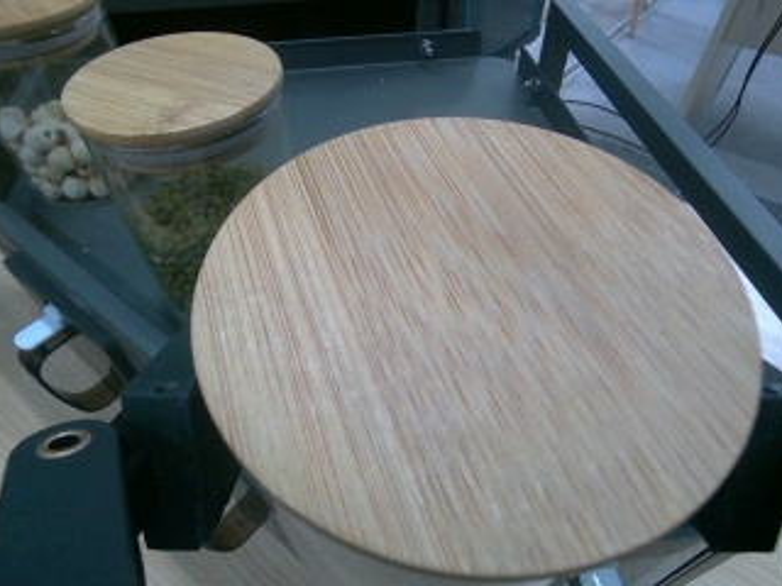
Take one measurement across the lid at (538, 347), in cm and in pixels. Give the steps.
Physical size: about 7.2 cm
Edges: (194, 347), (758, 347)
Size in pixels = 758 - 194 = 564 px
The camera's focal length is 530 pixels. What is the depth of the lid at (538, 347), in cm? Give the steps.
Distance = focal length * physical size / size in pixels = 530 * 7.2 / 564 = 6.8 cm
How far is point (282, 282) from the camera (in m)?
0.074
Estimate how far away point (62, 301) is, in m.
0.220
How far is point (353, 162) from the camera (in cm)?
8.8
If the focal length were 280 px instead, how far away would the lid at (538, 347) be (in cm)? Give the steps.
Distance = focal length * physical size / size in pixels = 280 * 7.2 / 564 = 3.6 cm
